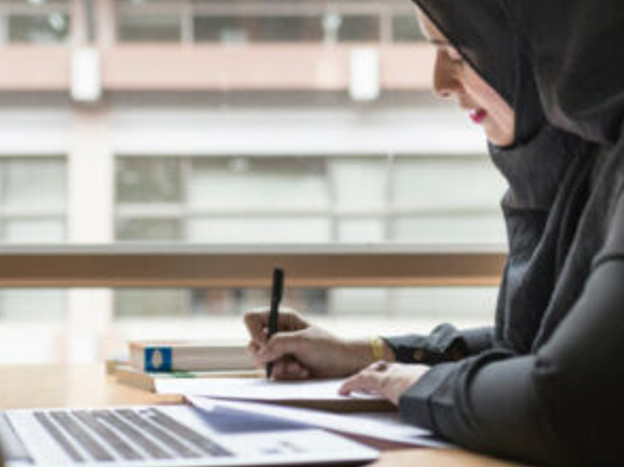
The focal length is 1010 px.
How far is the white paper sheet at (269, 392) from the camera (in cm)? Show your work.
Edges: (166, 392), (362, 394)
Actual span ≈ 20.6 cm
Apparent span = sqrt((362 - 166)^2 + (394 - 392)^2) = 196 px
Distance = focal length * actual span / apparent span = 1010 * 20.6 / 196 = 106.2 cm
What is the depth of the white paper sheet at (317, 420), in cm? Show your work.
Edges: (184, 397), (446, 444)
Actual span ≈ 22.3 cm
Apparent span = sqrt((446 - 184)^2 + (444 - 397)^2) = 266 px
Distance = focal length * actual span / apparent span = 1010 * 22.3 / 266 = 84.7 cm
